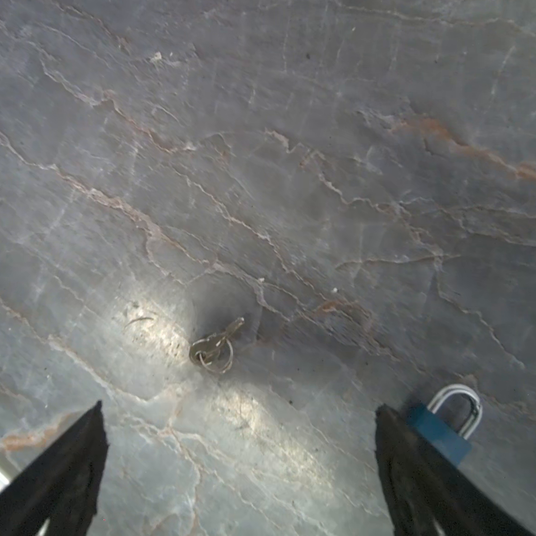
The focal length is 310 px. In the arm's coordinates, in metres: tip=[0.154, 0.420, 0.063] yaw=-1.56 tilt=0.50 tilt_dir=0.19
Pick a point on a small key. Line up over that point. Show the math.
Small key: pixel (213, 349)
Where the gripper would land: (247, 364)
Gap right in the picture ≈ -0.016 m
Gap up in the picture ≈ 0.007 m
Picture right, in the arm's axes = (cos(yaw), sin(yaw)) = (cos(-1.56), sin(-1.56)) = (0.011, -1.000)
Picture up, in the arm's axes = (-sin(yaw), cos(yaw)) = (1.000, 0.011)
Move = gap right * picture right + gap up * picture up = -0.016 * (0.011, -1.000) + 0.007 * (1.000, 0.011) = (0.007, 0.016) m
Goal = tip + move = (0.154, 0.420) + (0.007, 0.016) = (0.161, 0.436) m
Length of the move = sqrt(0.007^2 + 0.016^2) = 0.017 m
Already lined up (within 0.02 m)? 0.017 < 0.02, so yes
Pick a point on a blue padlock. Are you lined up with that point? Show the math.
Blue padlock: pixel (440, 434)
Where the gripper would land: (247, 364)
Gap right in the picture ≈ 0.082 m
Gap up in the picture ≈ -0.024 m
Picture right, in the arm's axes = (cos(yaw), sin(yaw)) = (cos(-1.56), sin(-1.56)) = (0.011, -1.000)
Picture up, in the arm's axes = (-sin(yaw), cos(yaw)) = (1.000, 0.011)
Move = gap right * picture right + gap up * picture up = 0.082 * (0.011, -1.000) + (-0.024) * (1.000, 0.011) = (-0.023, -0.082) m
Goal = tip + move = (0.154, 0.420) + (-0.023, -0.082) = (0.131, 0.338) m
Length of the move = sqrt((-0.023)^2 + (-0.082)^2) = 0.085 m
Lined up (within 0.02 m)? 0.085 >= 0.02, so no
